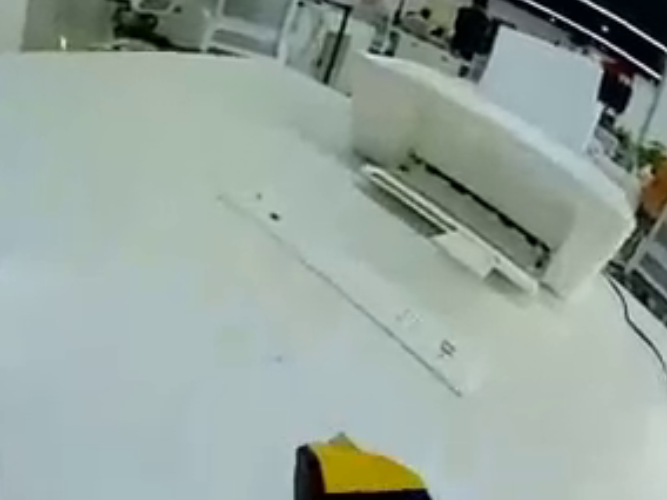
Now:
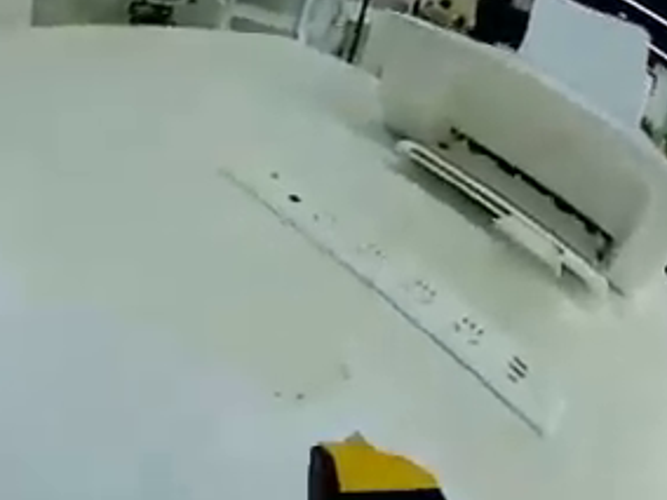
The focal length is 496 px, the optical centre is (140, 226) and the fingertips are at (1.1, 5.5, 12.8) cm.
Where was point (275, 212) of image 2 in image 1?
[256, 228]
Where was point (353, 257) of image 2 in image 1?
[325, 268]
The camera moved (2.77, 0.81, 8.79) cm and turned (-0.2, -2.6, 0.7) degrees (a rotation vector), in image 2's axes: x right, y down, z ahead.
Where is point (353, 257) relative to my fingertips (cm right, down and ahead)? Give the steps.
Same point in image 1: (325, 268)
Lens distortion: too large to triangulate
Depth by eye ≈ 30.6 cm
Right of the camera ≈ 14.1 cm
Down from the camera ≈ 2.0 cm
From the fingertips = (right, down, depth) - fingertips = (14.1, 2.0, 30.6) - (1.1, 5.5, 12.8) = (13.0, -3.5, 17.8) cm
Between the fingers? no
